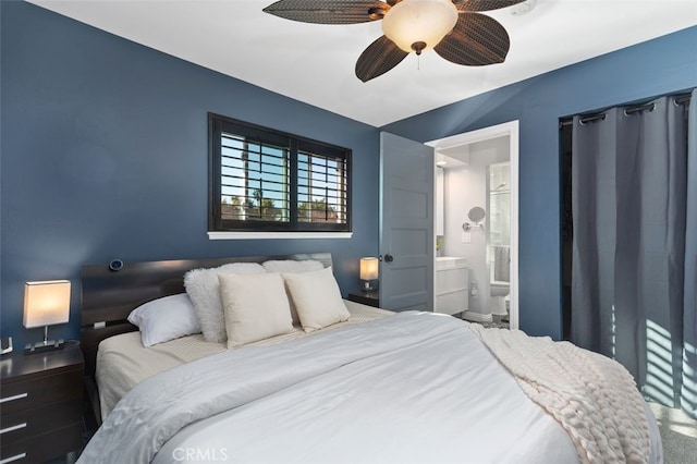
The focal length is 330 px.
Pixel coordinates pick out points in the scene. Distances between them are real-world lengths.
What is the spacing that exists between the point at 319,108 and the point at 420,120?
1.16 m

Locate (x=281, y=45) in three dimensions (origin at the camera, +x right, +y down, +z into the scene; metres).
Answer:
(-0.48, -1.35, 2.38)

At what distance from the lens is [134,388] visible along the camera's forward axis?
50.0 inches

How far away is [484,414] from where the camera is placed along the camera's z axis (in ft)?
3.57

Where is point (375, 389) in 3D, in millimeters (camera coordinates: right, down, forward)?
(100, 588, 1229)

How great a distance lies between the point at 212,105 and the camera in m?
2.71

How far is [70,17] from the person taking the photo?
2084mm

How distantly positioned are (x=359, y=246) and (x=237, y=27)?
2.40 metres

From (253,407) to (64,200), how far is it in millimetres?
1897

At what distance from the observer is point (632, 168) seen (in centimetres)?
248

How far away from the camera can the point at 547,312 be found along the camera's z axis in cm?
279

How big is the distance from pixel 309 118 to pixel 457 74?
1.47 meters

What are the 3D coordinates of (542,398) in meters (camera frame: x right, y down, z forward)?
(0.70, 0.60, 1.19)

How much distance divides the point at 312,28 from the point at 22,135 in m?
1.86

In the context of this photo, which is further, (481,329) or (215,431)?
(481,329)

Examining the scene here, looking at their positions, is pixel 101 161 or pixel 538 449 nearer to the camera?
pixel 538 449

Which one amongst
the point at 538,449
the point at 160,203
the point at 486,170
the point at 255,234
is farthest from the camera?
the point at 486,170

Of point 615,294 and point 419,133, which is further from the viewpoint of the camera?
point 419,133

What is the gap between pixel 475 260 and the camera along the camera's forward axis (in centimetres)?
475

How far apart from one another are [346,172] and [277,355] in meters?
2.61

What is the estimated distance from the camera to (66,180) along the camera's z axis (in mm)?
2049

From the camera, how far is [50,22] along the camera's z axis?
79.5 inches

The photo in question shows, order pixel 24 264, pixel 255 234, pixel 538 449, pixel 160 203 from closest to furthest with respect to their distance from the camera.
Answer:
pixel 538 449 → pixel 24 264 → pixel 160 203 → pixel 255 234
